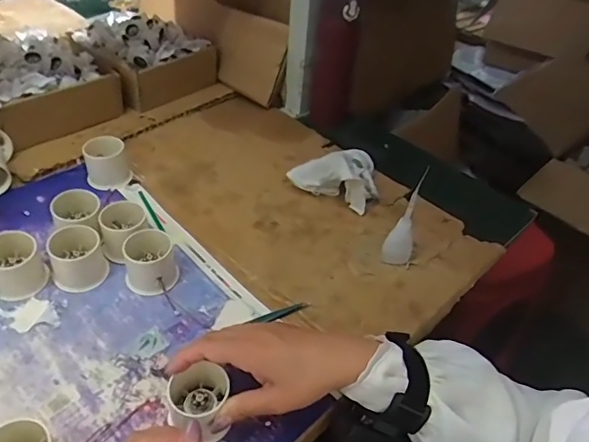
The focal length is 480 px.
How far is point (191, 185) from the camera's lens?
66.1 cm

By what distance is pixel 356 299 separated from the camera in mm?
536

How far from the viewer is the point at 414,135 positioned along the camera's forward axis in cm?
119.6

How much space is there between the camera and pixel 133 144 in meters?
0.701

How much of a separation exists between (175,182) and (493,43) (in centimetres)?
233.0

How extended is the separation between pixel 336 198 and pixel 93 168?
1.086ft

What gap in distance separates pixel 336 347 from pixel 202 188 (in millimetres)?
344

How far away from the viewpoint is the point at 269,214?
0.636 meters

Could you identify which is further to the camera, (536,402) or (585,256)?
(585,256)

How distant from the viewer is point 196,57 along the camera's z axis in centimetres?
80.3

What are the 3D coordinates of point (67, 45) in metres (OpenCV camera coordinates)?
(-0.377, -0.290, 0.788)

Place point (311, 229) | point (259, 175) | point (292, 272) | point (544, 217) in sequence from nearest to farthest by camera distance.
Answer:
point (292, 272)
point (311, 229)
point (259, 175)
point (544, 217)

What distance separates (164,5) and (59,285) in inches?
26.35

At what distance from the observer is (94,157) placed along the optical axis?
614 millimetres

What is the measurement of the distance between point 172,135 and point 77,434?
45.6 centimetres

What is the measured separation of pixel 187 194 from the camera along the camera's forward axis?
2.107 ft

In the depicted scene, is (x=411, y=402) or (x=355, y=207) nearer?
(x=411, y=402)

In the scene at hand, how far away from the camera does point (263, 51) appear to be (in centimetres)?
83.4

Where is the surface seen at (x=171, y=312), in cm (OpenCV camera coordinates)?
(-13.0, 9.7, 50.2)

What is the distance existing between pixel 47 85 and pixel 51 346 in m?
0.388

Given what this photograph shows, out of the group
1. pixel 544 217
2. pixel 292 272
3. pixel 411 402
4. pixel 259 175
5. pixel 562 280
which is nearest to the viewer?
pixel 411 402

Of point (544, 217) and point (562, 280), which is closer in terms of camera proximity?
point (544, 217)

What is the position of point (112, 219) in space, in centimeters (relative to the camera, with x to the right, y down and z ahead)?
(-21.5, -0.2, 56.3)
